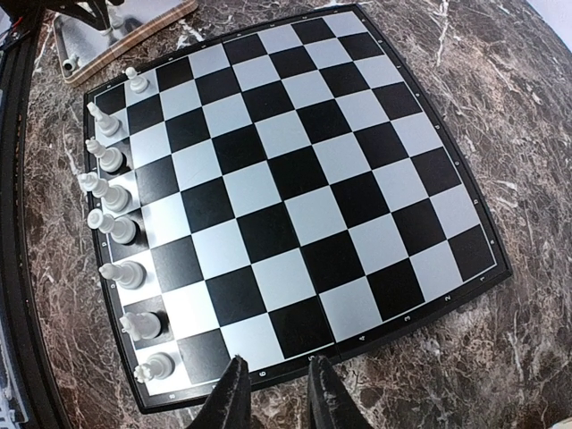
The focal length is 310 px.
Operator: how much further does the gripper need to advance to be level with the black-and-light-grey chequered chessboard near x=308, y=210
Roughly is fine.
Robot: Around 12 cm forward.
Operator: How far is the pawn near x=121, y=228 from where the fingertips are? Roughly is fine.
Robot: I estimate 15 cm.
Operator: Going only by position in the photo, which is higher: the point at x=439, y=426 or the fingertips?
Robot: In the photo, the fingertips appear higher than the point at x=439, y=426.
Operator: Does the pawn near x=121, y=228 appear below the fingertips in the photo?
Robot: No.
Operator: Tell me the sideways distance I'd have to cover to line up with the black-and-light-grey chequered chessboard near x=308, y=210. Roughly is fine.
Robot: 2 cm right, roughly.
